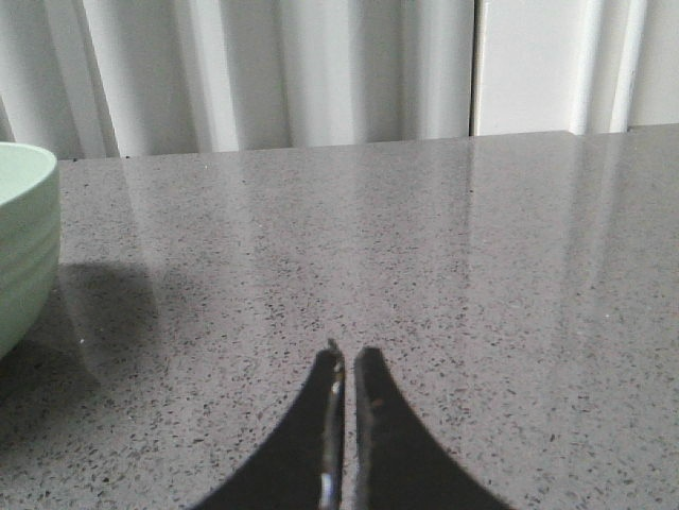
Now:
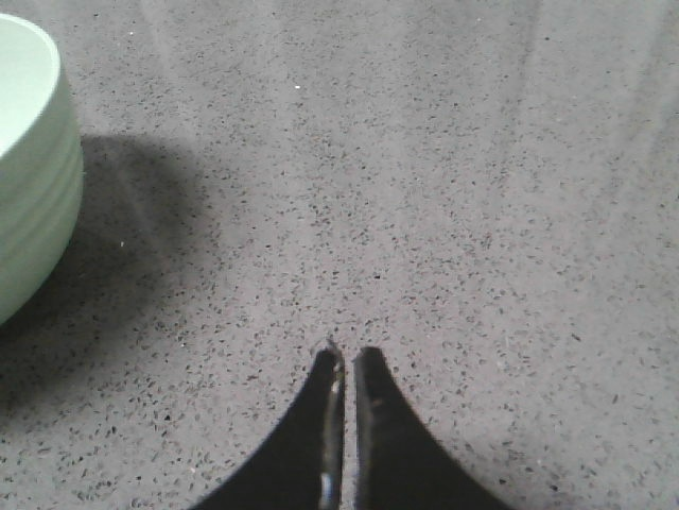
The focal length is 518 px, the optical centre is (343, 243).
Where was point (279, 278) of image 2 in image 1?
[232, 360]
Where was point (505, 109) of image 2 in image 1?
[439, 235]
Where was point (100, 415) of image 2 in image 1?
[34, 481]
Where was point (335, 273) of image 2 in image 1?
[287, 353]
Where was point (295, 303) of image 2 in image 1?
[246, 378]
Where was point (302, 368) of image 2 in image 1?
[250, 430]
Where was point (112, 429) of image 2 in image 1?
[46, 493]
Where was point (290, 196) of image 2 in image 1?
[248, 298]
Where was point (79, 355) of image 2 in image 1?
[22, 431]
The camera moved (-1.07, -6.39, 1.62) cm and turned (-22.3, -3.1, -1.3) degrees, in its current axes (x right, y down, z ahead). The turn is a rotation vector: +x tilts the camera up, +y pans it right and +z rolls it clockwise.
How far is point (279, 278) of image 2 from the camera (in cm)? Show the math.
Match in image 1: (232, 360)
Lens distortion: small
Without the rotation = (232, 360) rotated by (22.3, 3.1, 1.3) degrees = (262, 153)
Disparity in y = 153 - 278 = -125 px
Pixels from centre = 153 - 243 = -90 px
Depth = (focal length * move down - pixels from centre * move ahead) / disparity = (518 * (-6.39) - (-90) * 1.62) / (-125) = (-3310.02 - (-145.8)) / (-125) = -3164.22 / (-125) = 25.3 cm
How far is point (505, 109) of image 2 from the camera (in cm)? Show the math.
Match in image 1: (439, 235)
Lens distortion: small
Without the rotation = (439, 235) rotated by (22.3, 3.1, 1.3) degrees = (481, 23)
Disparity in y = 23 - 109 = -86 px
Pixels from centre = 23 - 243 = -220 px
Depth = (focal length * move down - pixels from centre * move ahead) / disparity = (518 * (-6.39) - (-220) * 1.62) / (-86) = (-3310.02 - (-356.4)) / (-86) = -2953.62 / (-86) = 34.3 cm
